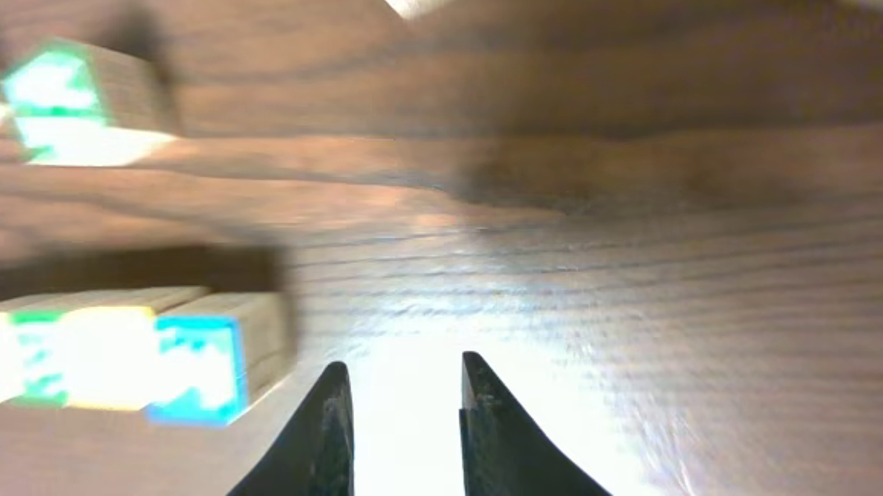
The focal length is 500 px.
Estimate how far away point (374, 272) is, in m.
0.158
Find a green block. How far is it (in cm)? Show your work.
Position in the image: (37, 328)
Opposite edges: (39, 311), (41, 404)
Size in the image = √((41 - 39)² + (404 - 311)²) = 93 px
Actual size ≈ 3.2 cm
Depth = focal length · actual size / size in the image = 500 · 3.2 / 93 = 17.2 cm
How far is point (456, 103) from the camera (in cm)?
14.6
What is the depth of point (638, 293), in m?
0.136
